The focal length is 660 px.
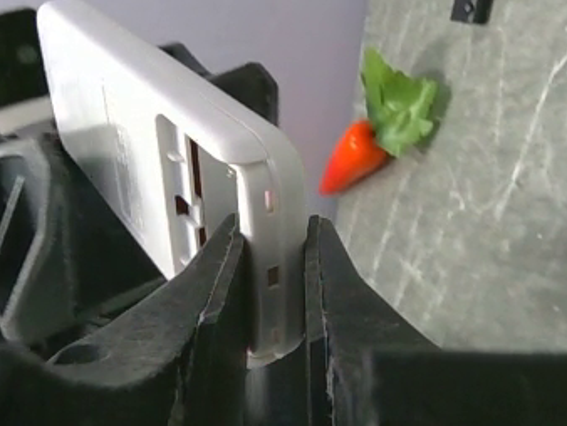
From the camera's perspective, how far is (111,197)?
0.190 m

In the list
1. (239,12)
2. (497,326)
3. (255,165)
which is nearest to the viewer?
(255,165)

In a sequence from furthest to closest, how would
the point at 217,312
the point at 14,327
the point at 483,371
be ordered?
1. the point at 14,327
2. the point at 217,312
3. the point at 483,371

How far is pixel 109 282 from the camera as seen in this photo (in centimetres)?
23.2

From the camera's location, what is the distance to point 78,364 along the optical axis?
7.3cm

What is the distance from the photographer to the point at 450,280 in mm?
498

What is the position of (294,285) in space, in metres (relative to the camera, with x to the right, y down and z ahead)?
(0.002, 0.014, 0.131)

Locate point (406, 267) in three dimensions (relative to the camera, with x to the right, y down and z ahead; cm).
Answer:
(10.6, 4.6, 57.0)

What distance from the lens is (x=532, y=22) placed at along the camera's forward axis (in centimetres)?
41.7

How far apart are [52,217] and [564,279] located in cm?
29.8

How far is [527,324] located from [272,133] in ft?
1.085

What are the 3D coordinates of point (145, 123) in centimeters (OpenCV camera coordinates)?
(-3.1, -2.0, 14.9)

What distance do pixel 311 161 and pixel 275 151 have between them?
2.116ft

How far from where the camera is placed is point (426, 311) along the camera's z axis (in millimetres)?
531

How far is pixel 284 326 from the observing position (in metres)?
0.134

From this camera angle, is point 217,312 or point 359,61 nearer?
point 217,312

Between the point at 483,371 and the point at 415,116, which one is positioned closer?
the point at 483,371

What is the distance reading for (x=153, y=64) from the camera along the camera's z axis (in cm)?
15.1

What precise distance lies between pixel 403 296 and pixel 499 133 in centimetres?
18.4

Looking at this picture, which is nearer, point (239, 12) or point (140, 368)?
point (140, 368)

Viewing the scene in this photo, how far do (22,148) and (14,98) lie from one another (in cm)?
12.0

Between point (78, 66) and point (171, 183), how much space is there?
0.183 feet

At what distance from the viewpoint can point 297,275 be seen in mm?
131
